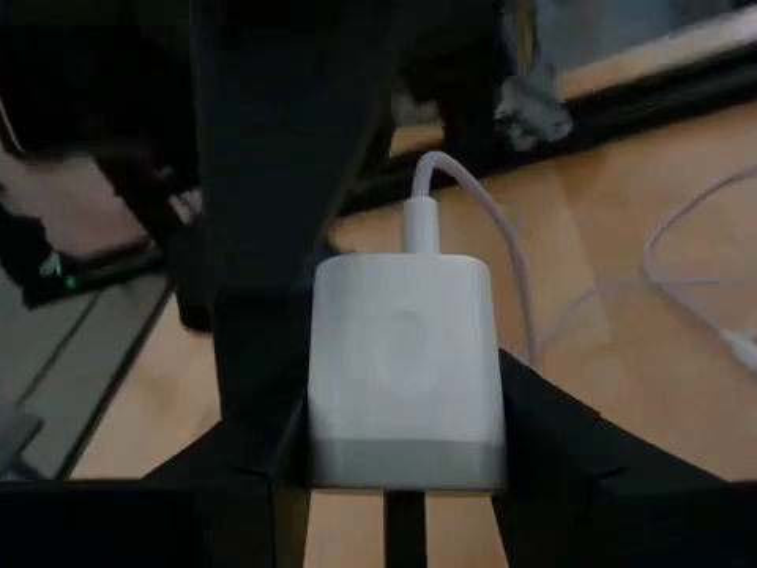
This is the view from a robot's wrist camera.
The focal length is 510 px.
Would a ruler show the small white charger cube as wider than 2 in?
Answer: No.
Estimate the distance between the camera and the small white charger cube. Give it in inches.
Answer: 3.1 in.
